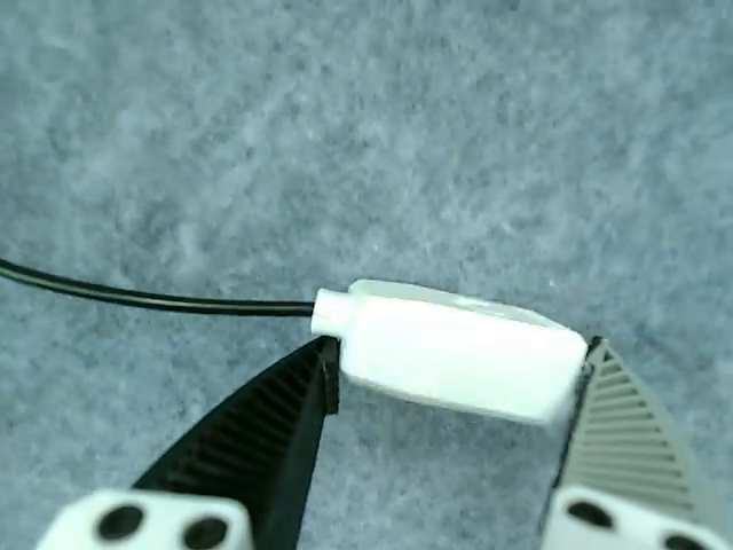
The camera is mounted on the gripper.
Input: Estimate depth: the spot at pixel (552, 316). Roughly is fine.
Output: From the lens, the spot at pixel (552, 316) is about 130mm away.
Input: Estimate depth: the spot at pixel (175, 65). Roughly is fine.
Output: From the lens, the spot at pixel (175, 65) is about 105mm away.
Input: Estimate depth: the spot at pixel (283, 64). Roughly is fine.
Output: From the lens, the spot at pixel (283, 64) is about 105mm away.
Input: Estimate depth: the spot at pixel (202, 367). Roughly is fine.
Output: From the lens, the spot at pixel (202, 367) is about 139mm away.
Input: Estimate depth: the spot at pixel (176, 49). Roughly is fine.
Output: From the lens, the spot at pixel (176, 49) is about 104mm away.
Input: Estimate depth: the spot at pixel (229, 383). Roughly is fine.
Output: From the lens, the spot at pixel (229, 383) is about 141mm away.
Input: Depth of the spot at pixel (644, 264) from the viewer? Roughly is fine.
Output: The distance between the lens and the spot at pixel (644, 264) is 123mm.
